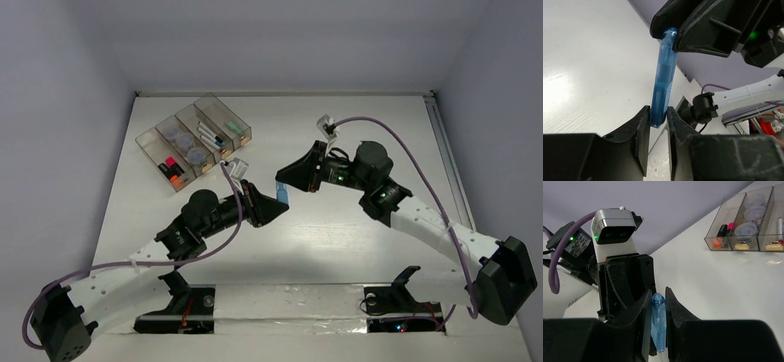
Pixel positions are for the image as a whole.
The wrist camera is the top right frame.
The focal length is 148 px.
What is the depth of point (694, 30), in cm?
9.6
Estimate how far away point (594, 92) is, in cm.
35.7
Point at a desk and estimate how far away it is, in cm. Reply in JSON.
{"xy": [588, 75], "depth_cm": 36.5}
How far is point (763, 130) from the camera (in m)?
1.19
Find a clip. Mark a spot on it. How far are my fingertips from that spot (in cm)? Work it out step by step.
Where the fingertips would meet: at (658, 108), depth ≈ 14.9 cm
Clip: at (663, 75), depth ≈ 11.3 cm
Ahead = object depth − fingertip depth = 11.3 − 14.9 = -3.6 cm
Right of the fingertips ≈ 0.5 cm
Down from the fingertips ≈ -2.9 cm
Total distance = √(ahead² + right² + down²) = √((-3.6)² + 0.5² + (-2.9)²) = 4.6 cm
